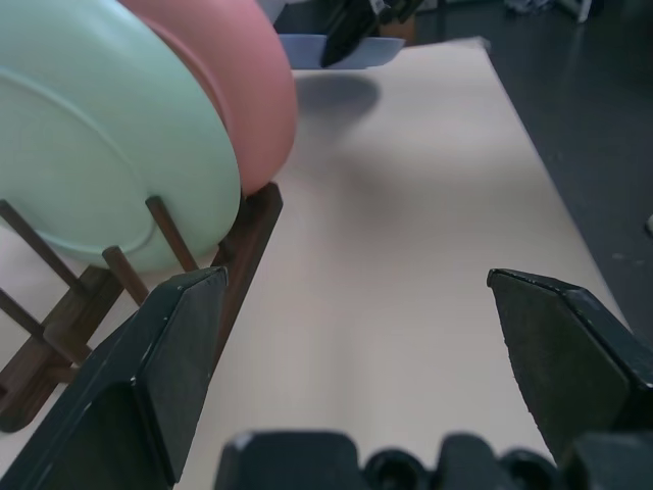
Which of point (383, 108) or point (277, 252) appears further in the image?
point (383, 108)

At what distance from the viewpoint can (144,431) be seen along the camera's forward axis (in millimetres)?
64

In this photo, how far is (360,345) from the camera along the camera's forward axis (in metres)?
0.221

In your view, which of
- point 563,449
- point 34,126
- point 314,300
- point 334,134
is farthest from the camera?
point 334,134

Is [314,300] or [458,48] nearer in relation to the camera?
[314,300]

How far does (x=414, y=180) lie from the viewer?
0.320m

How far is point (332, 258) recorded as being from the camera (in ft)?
0.890

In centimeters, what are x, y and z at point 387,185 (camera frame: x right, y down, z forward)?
(4.8, -4.8, 32.1)

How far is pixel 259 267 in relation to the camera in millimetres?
274

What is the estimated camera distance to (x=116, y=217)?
0.693 ft

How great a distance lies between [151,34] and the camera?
0.163m

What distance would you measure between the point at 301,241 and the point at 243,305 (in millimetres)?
63

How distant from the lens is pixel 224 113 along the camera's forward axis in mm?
215

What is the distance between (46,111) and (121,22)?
5.2 centimetres

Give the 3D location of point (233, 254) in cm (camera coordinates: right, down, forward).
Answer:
(-6.1, 0.6, 26.3)

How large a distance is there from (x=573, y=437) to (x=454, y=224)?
21.8 cm

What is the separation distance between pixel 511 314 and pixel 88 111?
0.176 metres

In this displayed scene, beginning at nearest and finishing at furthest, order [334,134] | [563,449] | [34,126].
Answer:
[563,449] → [34,126] → [334,134]

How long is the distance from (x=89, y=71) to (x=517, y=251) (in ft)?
0.808

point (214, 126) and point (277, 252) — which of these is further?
point (277, 252)

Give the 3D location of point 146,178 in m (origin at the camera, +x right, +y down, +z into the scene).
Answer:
(-0.085, -0.032, 0.190)

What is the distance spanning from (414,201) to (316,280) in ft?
0.328

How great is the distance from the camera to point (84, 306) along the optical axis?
9.78 inches
